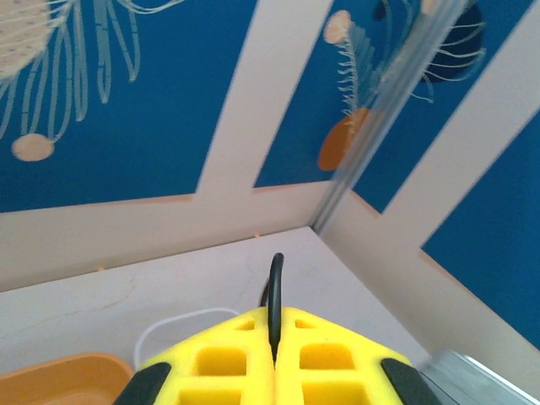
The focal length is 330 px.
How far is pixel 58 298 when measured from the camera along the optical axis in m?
0.457

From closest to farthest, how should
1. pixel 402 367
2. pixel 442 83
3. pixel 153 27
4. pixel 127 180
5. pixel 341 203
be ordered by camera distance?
pixel 402 367 < pixel 153 27 < pixel 127 180 < pixel 442 83 < pixel 341 203

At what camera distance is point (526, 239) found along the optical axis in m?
0.576

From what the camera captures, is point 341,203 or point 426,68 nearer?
point 426,68

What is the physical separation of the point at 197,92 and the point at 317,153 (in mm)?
329

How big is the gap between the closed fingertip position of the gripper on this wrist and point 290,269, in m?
0.606

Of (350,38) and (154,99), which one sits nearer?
(154,99)

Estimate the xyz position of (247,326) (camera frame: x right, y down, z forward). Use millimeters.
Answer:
(-6, 30, 81)

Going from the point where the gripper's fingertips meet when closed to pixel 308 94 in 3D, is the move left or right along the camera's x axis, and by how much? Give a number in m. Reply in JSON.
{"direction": "right", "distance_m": 0.063}

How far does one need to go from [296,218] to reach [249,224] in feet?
0.510

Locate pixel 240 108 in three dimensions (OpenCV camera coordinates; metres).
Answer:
(-0.045, -0.140, 0.495)

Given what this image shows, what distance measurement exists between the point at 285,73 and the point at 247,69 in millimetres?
73

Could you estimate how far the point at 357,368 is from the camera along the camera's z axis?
0.203 ft

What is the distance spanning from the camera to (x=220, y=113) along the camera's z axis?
0.479m

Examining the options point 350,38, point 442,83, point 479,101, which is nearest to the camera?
point 350,38

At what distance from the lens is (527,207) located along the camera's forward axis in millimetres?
570

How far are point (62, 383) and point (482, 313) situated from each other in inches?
27.17

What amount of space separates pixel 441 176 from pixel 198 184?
47.9 centimetres

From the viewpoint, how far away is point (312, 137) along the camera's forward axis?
651mm

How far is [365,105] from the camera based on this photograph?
0.691m

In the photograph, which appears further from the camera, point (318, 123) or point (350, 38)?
point (318, 123)

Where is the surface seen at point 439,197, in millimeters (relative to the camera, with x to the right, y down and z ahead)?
(344, -8, 672)

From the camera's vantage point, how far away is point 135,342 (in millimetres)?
450

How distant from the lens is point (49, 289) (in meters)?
0.460

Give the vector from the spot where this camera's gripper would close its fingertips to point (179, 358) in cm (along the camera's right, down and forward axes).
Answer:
(-2.0, -0.4, -2.8)

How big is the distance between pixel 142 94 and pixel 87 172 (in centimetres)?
12.1

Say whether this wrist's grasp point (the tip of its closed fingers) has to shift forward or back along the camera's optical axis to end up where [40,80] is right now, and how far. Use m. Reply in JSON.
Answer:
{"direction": "forward", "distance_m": 0.227}
